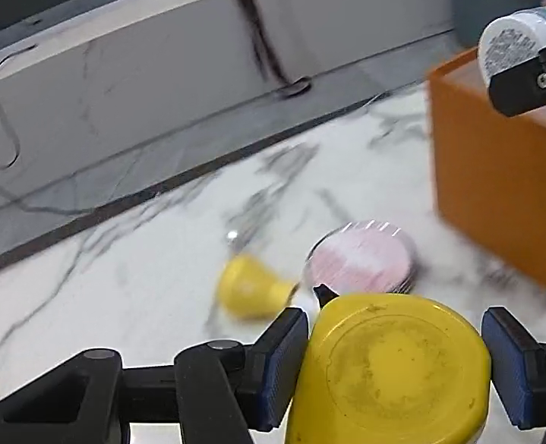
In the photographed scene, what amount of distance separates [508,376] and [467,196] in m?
0.242

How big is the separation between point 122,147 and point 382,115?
99.0 cm

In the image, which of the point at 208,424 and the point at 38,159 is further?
the point at 38,159

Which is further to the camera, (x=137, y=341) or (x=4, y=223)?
(x=4, y=223)

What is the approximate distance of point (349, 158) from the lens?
0.457m

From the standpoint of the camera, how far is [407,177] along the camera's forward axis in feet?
1.391

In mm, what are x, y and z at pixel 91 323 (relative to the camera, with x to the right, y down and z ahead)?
(-131, 72, 385)

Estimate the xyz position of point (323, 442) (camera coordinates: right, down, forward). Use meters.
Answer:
(0.009, 0.047, 0.115)

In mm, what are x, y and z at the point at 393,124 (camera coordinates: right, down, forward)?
(104, -84, 479)

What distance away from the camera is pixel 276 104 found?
1.378 meters

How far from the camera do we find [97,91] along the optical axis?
1260 millimetres

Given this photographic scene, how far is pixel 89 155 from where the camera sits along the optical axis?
1339 millimetres

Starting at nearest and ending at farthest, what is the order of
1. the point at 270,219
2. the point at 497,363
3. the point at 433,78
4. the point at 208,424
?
the point at 208,424
the point at 497,363
the point at 433,78
the point at 270,219

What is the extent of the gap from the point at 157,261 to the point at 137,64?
3.132 ft

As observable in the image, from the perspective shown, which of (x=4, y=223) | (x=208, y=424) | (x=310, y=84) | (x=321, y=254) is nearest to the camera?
(x=208, y=424)

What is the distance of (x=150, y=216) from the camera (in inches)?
18.17

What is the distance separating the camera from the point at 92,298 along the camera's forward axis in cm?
40.5

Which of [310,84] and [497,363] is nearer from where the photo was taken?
[497,363]

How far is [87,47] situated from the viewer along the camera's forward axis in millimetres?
1194

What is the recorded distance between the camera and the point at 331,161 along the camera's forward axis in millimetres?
460

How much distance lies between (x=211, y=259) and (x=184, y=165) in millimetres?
895

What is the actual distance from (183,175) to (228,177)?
78.5 cm

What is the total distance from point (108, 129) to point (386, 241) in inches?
43.16
